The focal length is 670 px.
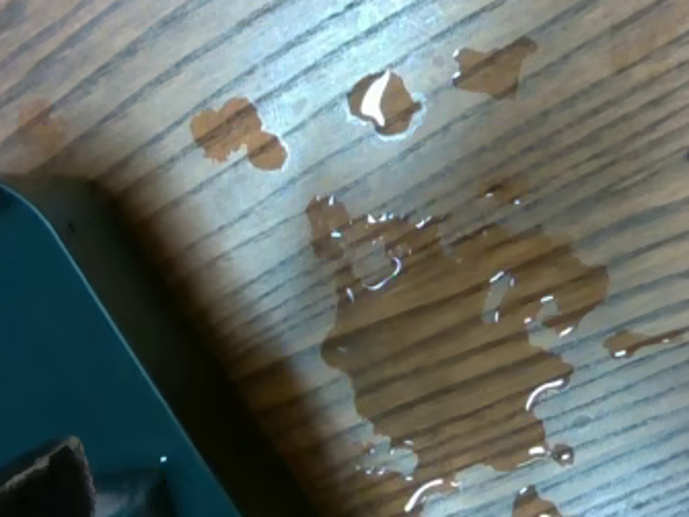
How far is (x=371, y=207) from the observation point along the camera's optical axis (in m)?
0.184

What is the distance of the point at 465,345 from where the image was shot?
19.0cm

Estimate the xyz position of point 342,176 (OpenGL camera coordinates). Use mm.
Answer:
(0, 23, -183)

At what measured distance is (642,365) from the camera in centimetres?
18.4

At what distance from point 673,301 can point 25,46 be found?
0.191m

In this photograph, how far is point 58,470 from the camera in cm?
9.2

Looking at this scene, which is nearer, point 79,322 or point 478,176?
point 478,176

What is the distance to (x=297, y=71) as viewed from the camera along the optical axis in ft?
0.581

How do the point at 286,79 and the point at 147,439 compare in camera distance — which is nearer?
the point at 286,79

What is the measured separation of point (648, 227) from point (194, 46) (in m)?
0.131

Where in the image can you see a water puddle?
(455,336)

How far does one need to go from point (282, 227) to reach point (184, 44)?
0.182 ft

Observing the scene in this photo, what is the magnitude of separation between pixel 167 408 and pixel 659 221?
0.439 feet

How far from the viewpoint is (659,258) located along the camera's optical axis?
17.5cm

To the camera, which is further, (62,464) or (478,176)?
(478,176)

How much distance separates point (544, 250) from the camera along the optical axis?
180mm

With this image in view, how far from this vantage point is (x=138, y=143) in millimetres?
189

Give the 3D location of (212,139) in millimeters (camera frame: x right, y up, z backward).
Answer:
(-35, 33, -185)
